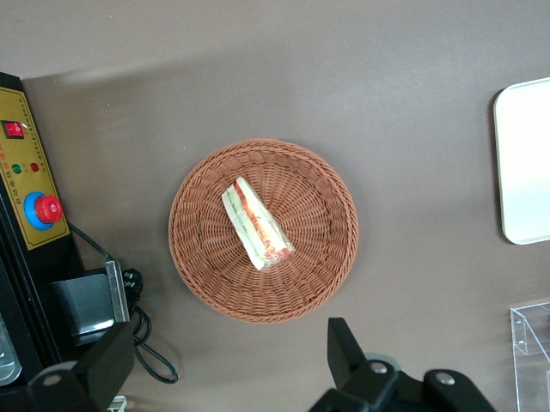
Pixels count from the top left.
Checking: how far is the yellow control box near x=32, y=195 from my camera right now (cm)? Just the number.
48.2
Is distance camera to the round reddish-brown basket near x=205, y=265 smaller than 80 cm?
yes
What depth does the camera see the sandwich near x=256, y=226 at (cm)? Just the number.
46.5
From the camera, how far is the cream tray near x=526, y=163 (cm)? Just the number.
54.4
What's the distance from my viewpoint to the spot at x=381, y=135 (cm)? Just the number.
54.0
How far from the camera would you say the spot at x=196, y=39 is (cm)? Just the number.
51.3
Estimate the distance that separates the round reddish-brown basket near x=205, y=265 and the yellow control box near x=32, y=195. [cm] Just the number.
27.5
